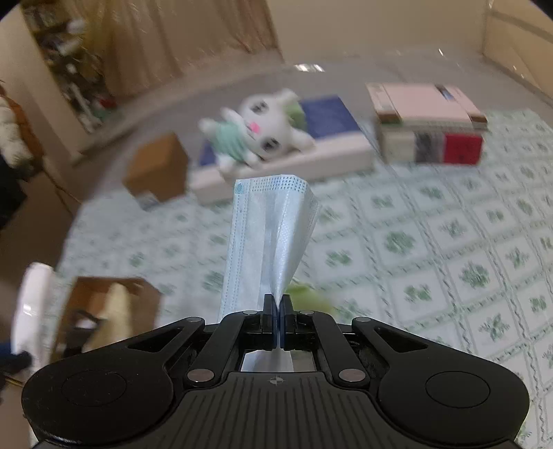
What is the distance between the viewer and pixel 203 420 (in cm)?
4.1

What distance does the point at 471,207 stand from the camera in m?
0.360

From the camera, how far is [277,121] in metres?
0.423

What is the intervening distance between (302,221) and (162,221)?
480 millimetres

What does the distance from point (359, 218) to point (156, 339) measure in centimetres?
39.2

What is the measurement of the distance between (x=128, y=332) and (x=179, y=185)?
360 millimetres

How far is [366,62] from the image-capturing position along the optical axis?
823 millimetres

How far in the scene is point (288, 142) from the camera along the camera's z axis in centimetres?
44.5

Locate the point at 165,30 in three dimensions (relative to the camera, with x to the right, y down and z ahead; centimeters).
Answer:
(-81.7, -154.0, 131.2)

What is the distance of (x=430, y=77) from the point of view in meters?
0.666

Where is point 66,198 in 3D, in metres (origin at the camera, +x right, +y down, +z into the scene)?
(-1.425, -0.275, 1.325)

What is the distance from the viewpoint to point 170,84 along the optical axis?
1450mm

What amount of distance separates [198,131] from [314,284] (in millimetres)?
637

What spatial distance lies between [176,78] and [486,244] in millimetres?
1981

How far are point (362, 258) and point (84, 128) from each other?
6.530ft

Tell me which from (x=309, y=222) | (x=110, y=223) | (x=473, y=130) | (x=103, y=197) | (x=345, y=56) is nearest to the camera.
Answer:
(x=309, y=222)

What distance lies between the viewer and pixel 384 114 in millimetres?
410

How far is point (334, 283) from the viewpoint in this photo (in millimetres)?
365

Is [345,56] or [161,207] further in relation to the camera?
[345,56]

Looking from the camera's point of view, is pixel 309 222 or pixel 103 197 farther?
pixel 103 197

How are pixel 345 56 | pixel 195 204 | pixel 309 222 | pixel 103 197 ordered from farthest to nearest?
pixel 345 56 → pixel 103 197 → pixel 195 204 → pixel 309 222

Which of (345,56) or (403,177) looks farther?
(345,56)

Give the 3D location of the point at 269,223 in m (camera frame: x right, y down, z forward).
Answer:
(-0.004, -0.010, 0.163)
